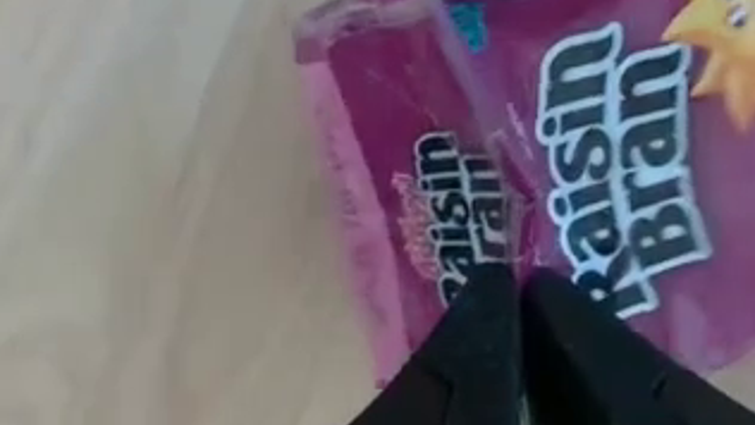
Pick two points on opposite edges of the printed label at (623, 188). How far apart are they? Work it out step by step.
Actual span ≈ 4.4 cm
Edge pixels: (605, 28), (637, 313)
Apparent span = √((637 - 605)² + (313 - 28)²) = 287 px
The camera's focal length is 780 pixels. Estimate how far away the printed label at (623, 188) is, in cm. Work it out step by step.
Distance from the camera = focal length × actual span / apparent span = 780 × 4.4 / 287 = 12.0 cm
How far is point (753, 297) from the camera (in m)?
0.131
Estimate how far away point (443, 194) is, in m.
0.113
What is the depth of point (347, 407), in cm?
17.4
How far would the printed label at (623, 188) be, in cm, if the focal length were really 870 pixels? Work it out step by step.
Distance from the camera = focal length × actual span / apparent span = 870 × 4.4 / 287 = 13.3 cm
